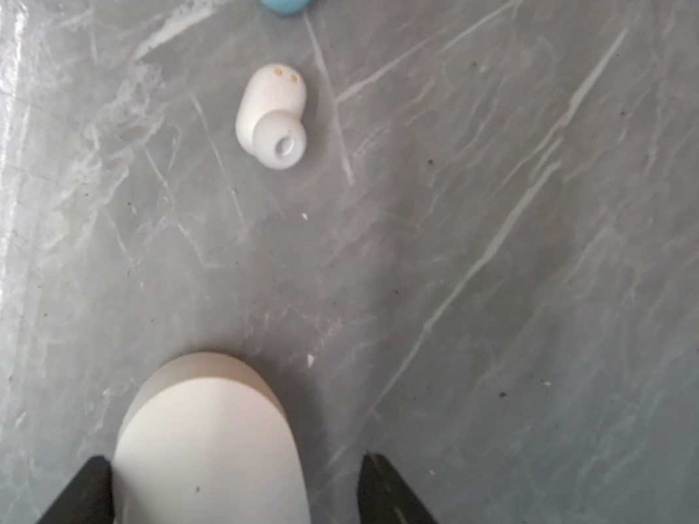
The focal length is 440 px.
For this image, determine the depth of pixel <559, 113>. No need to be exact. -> Approx. 14 cm
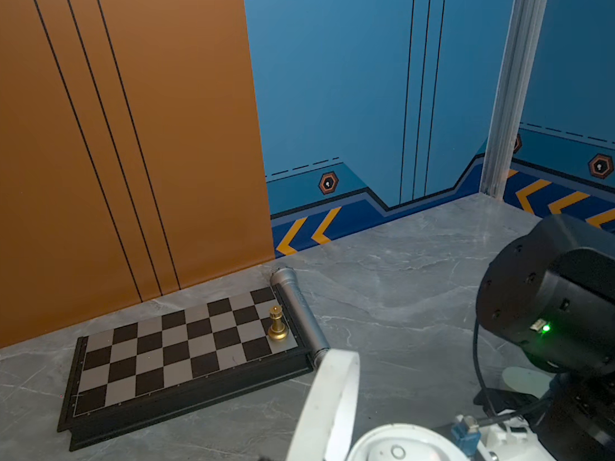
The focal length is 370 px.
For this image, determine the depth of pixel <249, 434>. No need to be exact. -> Approx. 43 cm
